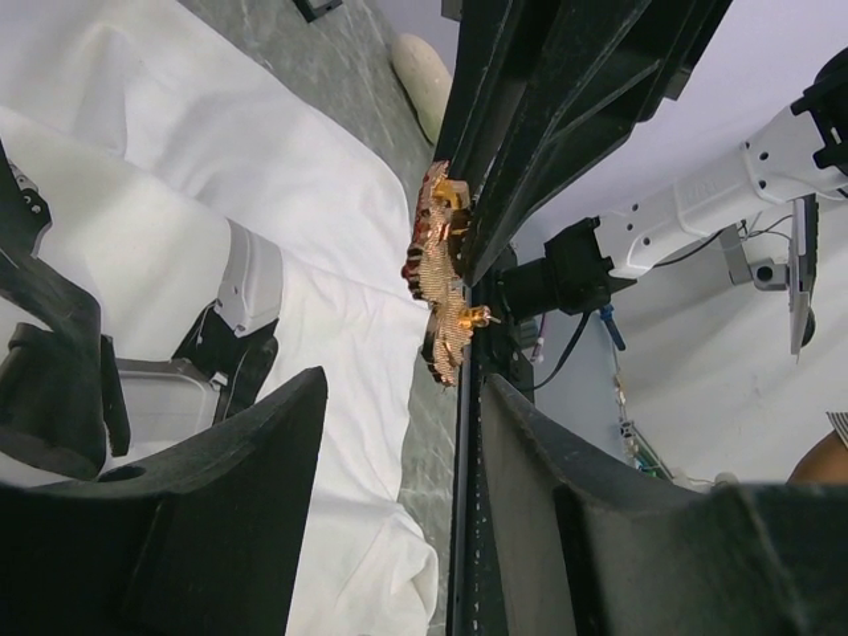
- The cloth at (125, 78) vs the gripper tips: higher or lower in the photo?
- higher
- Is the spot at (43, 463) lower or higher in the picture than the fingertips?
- lower
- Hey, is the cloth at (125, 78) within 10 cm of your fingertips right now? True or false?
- false
